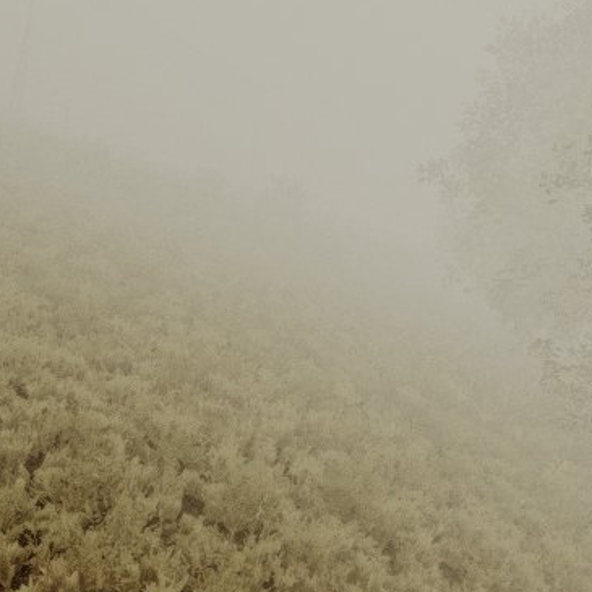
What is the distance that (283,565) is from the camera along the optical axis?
5.47 m

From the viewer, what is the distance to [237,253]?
19.6 metres

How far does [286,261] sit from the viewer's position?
2138cm

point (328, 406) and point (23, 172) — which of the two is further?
point (23, 172)

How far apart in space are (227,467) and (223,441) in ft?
2.37

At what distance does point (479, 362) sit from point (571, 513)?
753 centimetres

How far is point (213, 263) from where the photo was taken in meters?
16.3

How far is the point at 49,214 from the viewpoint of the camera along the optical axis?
1508 centimetres

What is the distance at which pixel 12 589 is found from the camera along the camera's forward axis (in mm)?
3711

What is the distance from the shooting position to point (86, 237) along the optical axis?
13.8 m

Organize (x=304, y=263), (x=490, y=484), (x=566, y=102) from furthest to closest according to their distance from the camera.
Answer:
1. (x=304, y=263)
2. (x=566, y=102)
3. (x=490, y=484)

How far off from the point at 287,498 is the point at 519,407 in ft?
30.5

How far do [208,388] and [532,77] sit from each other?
19017mm

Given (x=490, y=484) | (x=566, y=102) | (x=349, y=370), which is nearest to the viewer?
(x=490, y=484)

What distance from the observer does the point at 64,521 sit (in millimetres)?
4061

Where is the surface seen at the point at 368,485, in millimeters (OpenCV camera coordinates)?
(860, 2358, 6486)

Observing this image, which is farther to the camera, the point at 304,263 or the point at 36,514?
the point at 304,263

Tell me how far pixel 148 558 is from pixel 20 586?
1.12 metres

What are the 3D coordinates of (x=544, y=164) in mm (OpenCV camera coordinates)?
(7634, -4068, 18237)

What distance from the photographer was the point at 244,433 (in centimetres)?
739

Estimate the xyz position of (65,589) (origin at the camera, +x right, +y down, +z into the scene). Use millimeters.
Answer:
(-1867, 2389, 3830)

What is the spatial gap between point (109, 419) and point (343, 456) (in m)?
3.30
